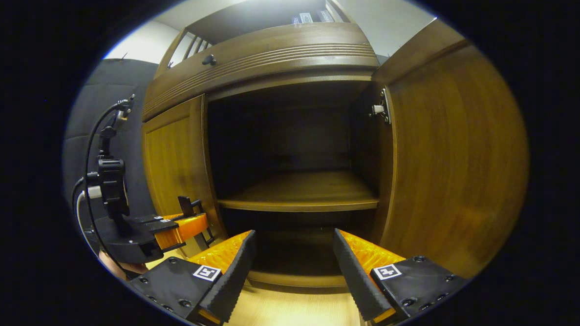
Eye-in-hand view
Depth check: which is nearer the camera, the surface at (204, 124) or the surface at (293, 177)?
The surface at (204, 124).
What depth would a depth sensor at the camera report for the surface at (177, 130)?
Approx. 24.2 cm.
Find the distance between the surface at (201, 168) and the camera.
Approx. 24.2 cm.
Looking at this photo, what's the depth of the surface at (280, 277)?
Approx. 32.9 cm.
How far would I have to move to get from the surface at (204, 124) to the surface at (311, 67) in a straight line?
Approx. 20.1 cm.
